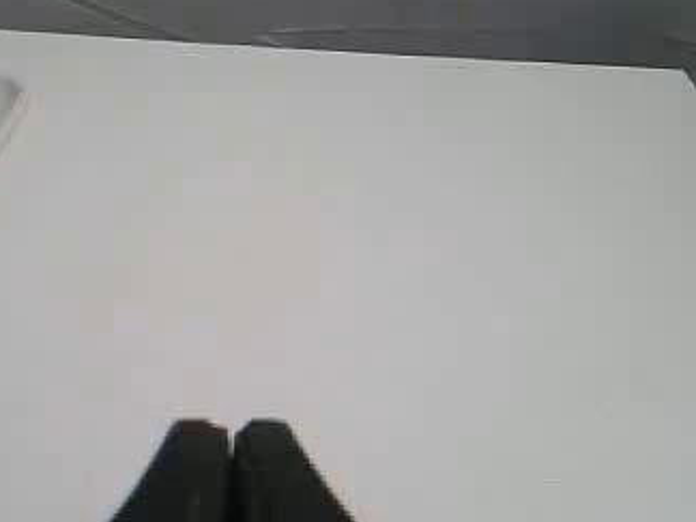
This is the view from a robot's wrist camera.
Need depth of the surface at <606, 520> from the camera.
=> Estimated at 373 millimetres.
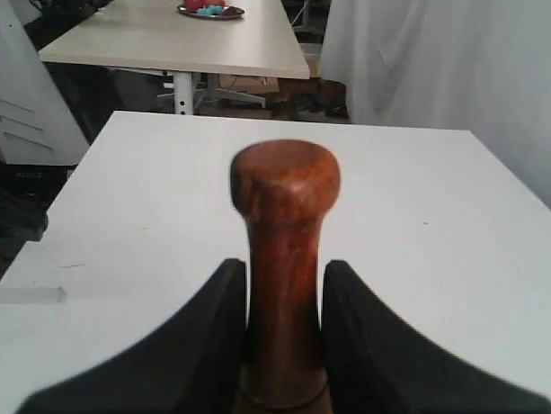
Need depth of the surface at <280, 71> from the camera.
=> Estimated at 1465 millimetres.
